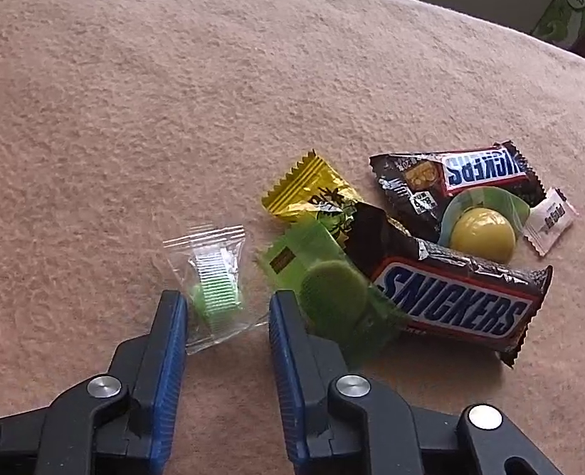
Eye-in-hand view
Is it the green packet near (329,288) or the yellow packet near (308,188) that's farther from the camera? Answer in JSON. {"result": "yellow packet"}
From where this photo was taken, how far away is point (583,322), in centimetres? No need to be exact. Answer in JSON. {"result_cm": 17}
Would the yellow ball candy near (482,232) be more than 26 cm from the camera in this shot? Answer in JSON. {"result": false}
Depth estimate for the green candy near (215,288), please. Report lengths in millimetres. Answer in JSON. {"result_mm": 130}
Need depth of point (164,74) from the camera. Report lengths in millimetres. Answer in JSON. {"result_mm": 165}
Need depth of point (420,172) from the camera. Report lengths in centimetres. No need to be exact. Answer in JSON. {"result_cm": 17}
